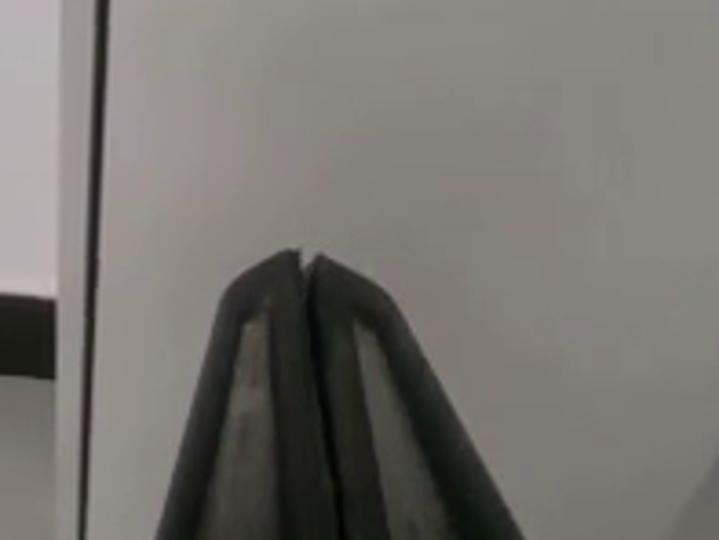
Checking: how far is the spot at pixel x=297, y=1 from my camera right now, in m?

0.276

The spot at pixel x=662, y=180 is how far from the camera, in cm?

32.5

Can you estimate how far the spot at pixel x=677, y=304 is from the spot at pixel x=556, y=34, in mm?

102

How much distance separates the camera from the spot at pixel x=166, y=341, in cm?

34.3

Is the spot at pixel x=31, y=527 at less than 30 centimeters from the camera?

No.

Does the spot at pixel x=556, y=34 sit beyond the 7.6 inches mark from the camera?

Yes.

